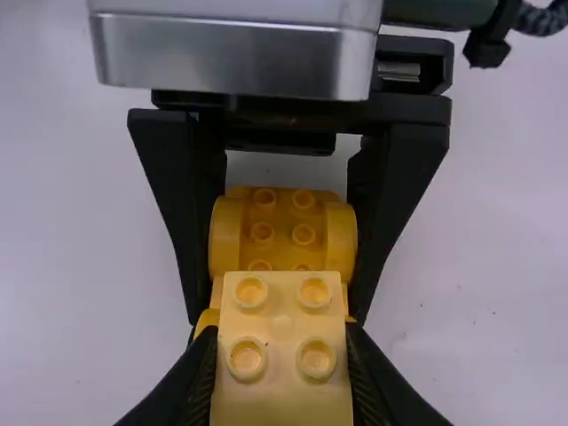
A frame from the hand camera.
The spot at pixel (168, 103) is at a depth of 10.3 cm.
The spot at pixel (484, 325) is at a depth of 15.0 cm.
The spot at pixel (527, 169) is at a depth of 19.8 cm.
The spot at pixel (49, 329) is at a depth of 13.7 cm.
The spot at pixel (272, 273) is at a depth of 9.9 cm.
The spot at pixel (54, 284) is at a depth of 14.6 cm.
